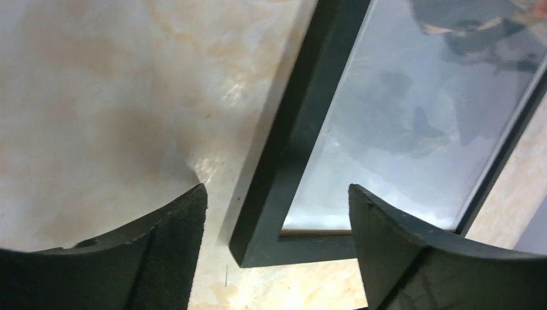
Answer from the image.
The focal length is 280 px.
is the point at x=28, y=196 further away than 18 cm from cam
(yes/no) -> No
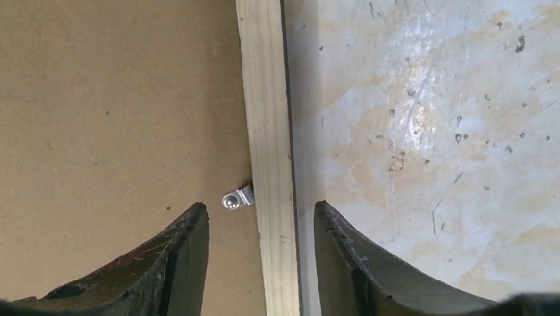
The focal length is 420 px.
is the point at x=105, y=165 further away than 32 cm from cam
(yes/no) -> No
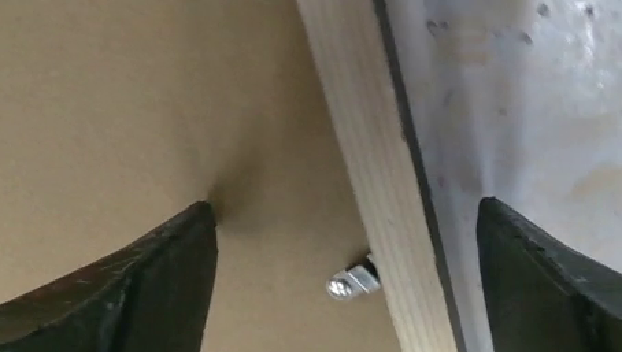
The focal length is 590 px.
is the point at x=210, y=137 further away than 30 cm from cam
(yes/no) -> No
